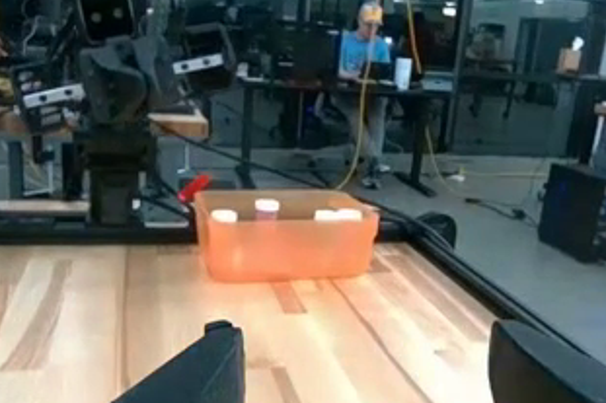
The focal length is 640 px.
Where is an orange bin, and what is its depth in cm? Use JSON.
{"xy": [289, 246], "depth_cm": 64.9}
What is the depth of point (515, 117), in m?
5.22
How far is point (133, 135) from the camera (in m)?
0.69
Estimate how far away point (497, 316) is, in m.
0.62
